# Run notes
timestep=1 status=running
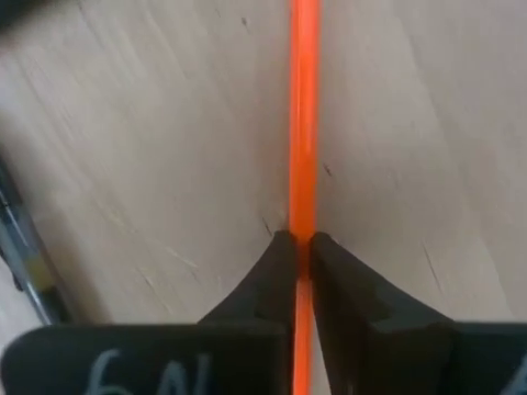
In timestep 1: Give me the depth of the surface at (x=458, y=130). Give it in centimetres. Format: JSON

{"estimate_cm": 9.8}

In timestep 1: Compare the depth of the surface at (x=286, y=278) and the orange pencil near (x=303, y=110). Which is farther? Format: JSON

{"estimate": "orange pencil near (x=303, y=110)"}

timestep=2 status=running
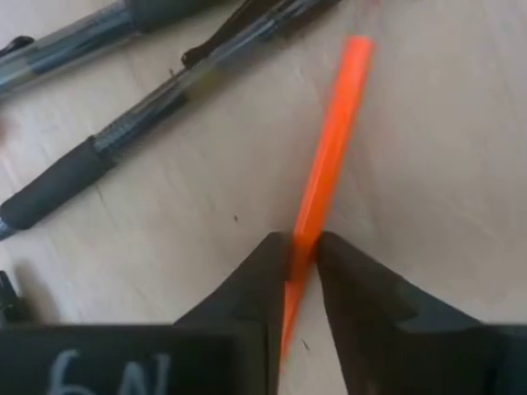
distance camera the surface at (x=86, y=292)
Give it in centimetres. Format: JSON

{"estimate_cm": 9.8}

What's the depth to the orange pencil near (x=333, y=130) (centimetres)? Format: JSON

{"estimate_cm": 8.4}

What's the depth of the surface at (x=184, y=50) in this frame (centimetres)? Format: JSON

{"estimate_cm": 8.4}

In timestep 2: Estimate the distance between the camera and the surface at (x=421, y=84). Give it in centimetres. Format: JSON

{"estimate_cm": 8.0}

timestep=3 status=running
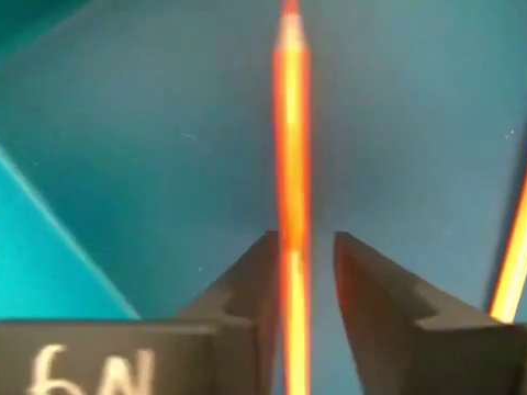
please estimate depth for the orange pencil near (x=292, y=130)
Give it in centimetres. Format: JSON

{"estimate_cm": 10.8}

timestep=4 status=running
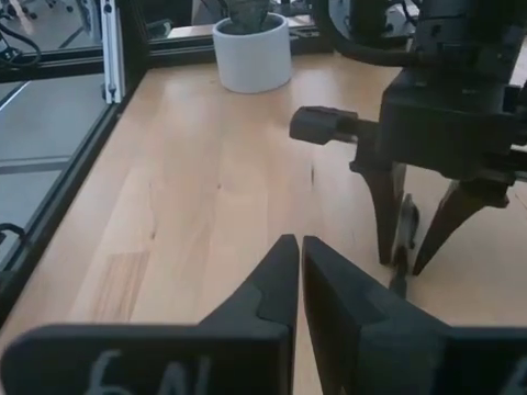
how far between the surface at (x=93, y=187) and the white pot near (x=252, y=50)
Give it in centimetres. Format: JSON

{"estimate_cm": 25.0}

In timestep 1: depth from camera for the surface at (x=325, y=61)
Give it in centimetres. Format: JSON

{"estimate_cm": 9.4}

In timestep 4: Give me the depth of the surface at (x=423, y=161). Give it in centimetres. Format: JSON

{"estimate_cm": 17.4}

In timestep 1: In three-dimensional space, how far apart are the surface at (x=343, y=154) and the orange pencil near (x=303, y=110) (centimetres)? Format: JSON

{"estimate_cm": 1.7}

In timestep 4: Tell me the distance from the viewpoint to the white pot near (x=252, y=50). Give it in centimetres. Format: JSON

{"estimate_cm": 44.1}

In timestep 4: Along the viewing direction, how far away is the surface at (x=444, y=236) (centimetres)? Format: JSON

{"estimate_cm": 23.2}

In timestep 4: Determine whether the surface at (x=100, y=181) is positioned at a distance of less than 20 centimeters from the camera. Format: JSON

{"estimate": false}

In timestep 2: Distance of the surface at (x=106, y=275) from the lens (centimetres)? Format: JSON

{"estimate_cm": 9.6}

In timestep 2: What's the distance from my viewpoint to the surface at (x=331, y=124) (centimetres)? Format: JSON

{"estimate_cm": 8.4}

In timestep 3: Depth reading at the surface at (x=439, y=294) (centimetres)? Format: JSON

{"estimate_cm": 6.9}

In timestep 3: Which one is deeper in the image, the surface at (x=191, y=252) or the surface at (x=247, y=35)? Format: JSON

{"estimate": "surface at (x=191, y=252)"}

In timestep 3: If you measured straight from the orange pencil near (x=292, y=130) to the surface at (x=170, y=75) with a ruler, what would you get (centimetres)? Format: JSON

{"estimate_cm": 4.0}

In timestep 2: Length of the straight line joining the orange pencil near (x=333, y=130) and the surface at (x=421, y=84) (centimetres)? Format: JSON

{"estimate_cm": 2.2}

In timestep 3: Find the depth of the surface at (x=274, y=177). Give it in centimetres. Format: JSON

{"estimate_cm": 11.6}

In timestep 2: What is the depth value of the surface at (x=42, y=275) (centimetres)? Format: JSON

{"estimate_cm": 9.8}

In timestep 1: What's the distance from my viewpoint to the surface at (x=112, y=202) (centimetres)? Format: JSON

{"estimate_cm": 10.6}

